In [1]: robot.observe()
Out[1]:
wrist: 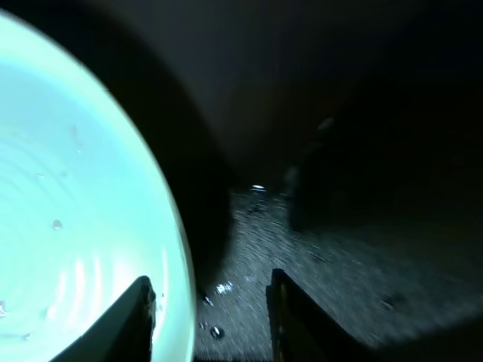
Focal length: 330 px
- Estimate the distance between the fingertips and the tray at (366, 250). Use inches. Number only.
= 2.1
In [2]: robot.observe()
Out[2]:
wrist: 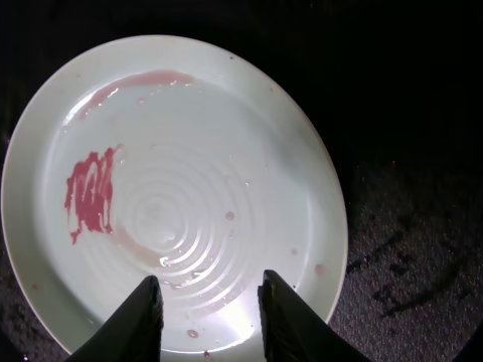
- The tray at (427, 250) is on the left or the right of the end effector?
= right
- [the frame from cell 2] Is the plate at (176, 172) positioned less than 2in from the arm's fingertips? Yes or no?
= no
